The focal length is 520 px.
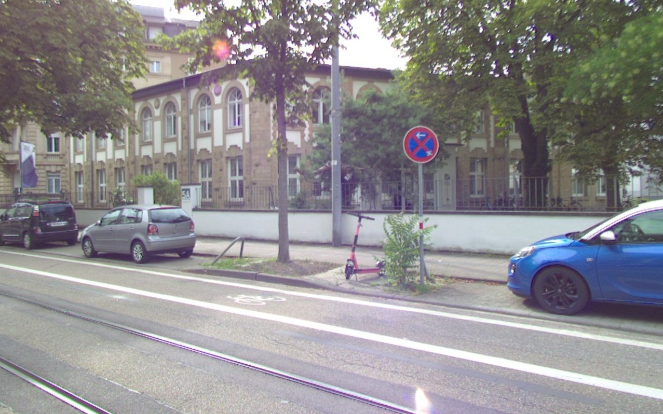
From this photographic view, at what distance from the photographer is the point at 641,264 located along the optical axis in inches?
256

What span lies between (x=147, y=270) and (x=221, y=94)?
16.8 metres

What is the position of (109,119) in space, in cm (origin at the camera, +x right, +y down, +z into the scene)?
(-818, -316, 1832)

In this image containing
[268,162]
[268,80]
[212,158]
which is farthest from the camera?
[212,158]

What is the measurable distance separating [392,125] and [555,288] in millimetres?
13674

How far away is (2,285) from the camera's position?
9.05 m

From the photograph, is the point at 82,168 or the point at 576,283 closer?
the point at 576,283

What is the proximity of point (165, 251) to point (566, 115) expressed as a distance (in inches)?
614

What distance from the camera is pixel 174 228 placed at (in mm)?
12891

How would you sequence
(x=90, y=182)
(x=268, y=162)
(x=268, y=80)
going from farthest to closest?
(x=90, y=182)
(x=268, y=162)
(x=268, y=80)

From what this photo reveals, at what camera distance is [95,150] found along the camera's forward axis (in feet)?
113

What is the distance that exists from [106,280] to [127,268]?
2230mm

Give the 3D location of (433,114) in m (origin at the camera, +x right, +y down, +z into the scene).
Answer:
(4.01, -3.60, 21.05)

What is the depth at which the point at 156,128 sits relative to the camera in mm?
30168

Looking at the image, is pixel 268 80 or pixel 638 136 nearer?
pixel 268 80

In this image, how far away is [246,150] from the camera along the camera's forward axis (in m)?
25.6

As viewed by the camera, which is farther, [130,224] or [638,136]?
[638,136]

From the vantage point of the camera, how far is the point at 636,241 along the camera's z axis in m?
6.57

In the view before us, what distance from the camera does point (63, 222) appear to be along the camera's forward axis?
55.4ft

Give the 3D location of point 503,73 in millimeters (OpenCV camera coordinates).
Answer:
(7172, -5455, 22532)

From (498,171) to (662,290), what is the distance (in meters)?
25.8

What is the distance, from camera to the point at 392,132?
20286 mm

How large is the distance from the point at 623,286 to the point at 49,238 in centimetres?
1617
